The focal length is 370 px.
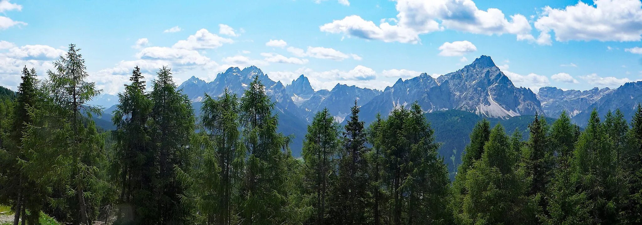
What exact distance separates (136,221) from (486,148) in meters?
23.4

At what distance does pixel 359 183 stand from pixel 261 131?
1084 cm

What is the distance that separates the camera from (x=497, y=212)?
25.3 meters

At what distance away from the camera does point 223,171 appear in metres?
19.8

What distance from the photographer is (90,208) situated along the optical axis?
31.1m

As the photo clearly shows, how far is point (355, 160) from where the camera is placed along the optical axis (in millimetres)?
27656

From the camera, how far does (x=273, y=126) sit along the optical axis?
1970 cm

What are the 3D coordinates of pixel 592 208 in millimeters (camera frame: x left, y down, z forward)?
(-19493, 6884, 26531)

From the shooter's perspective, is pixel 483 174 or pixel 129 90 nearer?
pixel 129 90

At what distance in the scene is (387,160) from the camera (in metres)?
27.6

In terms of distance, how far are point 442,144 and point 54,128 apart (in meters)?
25.2

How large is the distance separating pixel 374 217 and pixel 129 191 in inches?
682

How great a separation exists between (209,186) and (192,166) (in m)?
2.56

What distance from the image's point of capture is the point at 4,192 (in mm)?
24641

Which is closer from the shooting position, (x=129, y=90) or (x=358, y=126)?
(x=129, y=90)

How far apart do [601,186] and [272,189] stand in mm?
24128

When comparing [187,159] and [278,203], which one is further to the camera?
[187,159]

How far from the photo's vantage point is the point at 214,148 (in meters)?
19.4

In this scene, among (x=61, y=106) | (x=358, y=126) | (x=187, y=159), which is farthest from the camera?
(x=358, y=126)

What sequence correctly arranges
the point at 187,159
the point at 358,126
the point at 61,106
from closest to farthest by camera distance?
1. the point at 61,106
2. the point at 187,159
3. the point at 358,126

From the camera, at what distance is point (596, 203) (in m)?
26.6

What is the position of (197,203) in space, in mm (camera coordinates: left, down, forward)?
(6485, 4812, 19438)

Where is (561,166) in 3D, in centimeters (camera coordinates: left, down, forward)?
(-1946, 436, 2991)
